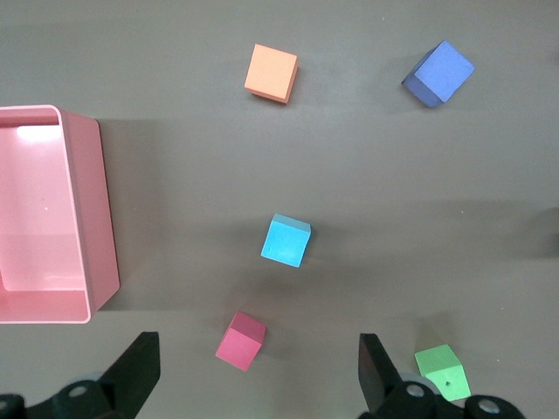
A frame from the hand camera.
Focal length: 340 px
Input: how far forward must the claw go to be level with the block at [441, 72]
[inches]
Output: 12.3
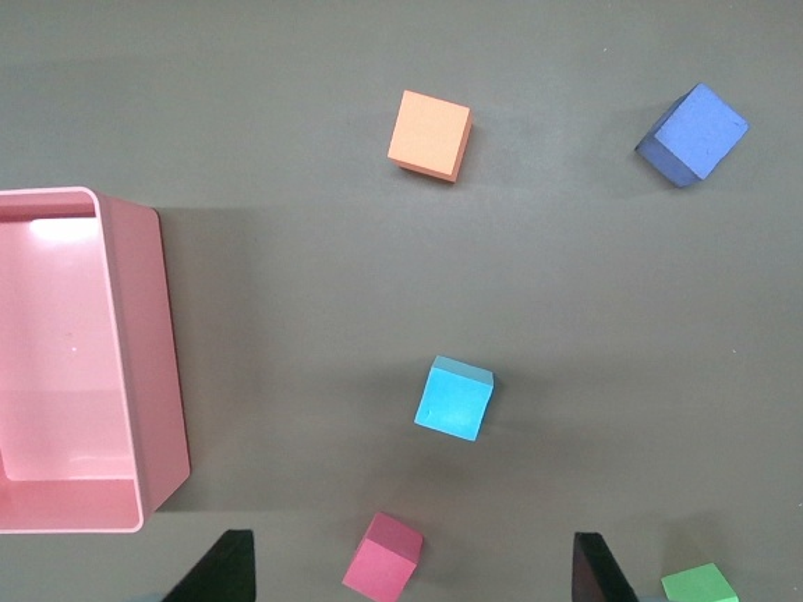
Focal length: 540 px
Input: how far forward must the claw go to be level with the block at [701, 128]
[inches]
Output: 12.6
